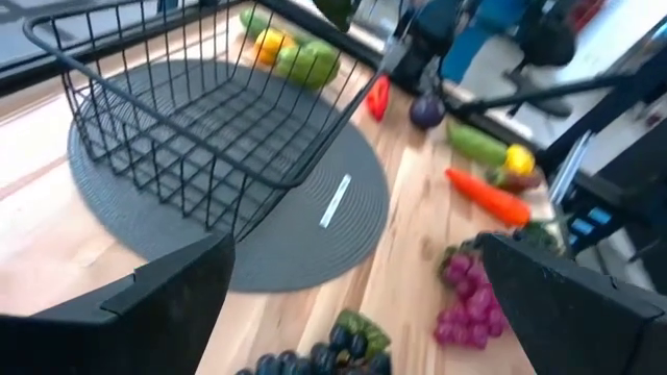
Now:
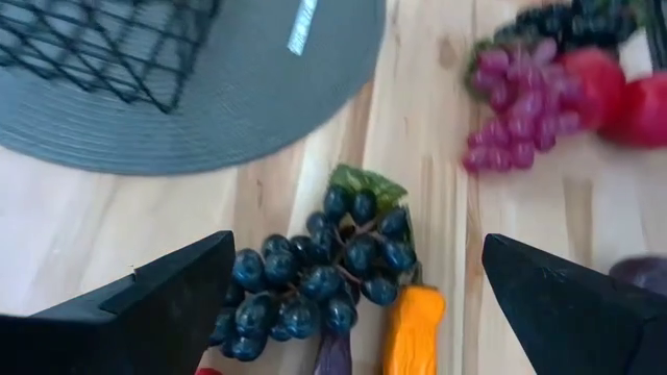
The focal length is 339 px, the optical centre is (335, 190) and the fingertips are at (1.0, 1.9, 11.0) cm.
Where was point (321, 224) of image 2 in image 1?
[325, 351]
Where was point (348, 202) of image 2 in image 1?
[347, 339]
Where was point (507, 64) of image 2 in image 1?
[468, 266]
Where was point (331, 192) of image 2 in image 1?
[337, 328]
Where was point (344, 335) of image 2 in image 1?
out of view
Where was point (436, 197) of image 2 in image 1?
[411, 357]
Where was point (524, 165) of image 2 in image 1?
[479, 344]
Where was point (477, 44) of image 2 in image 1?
[449, 248]
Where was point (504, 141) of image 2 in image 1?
[465, 321]
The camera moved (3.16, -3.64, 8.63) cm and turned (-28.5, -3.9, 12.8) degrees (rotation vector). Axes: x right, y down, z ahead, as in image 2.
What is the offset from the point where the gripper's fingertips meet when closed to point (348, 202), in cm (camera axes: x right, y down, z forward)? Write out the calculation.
Match in image 1: (347, 339)
Lens distortion: small
With the camera's turn undone = (347, 339) rotated by (28.5, 3.9, -12.8) degrees = (381, 155)
Shift in y = 155 − 202 = -47 px
Pixels from centre = 155 − 190 = -35 px
Depth = (focal length × move down − pixels from centre × move ahead) ÷ shift = (339 × (-3.64) − (-35) × 8.63) ÷ (-47) = (-1233.96 − (-302.05)) ÷ (-47) = -931.91 ÷ (-47) = 19.8 cm
Right of the camera = (x − centre x) × depth ÷ focal length = (348 − 335) × 19.8 ÷ 339 = 0.8 cm
Down from the camera = (y − centre y) × depth ÷ focal length = (202 − 190) × 19.8 ÷ 339 = 0.7 cm
From the fingertips = (right, down, depth) − fingertips = (0.8, 0.7, 19.8) − (1.0, 1.9, 11.0) = (-0.2, -1.2, 8.8) cm
Between the fingers? no
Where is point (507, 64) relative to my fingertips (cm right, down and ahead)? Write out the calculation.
Match in image 1: (468, 266)
Lens distortion: small, but the parallax is too slight for a reliable depth
Depth by eye ≈ 26.6 cm
Right of the camera ≈ 13.6 cm
Down from the camera ≈ -10.1 cm
From the fingertips = (right, down, depth) − fingertips = (13.6, -10.1, 26.6) − (1.0, 1.9, 11.0) = (12.6, -12.0, 15.6) cm
Between the fingers? no
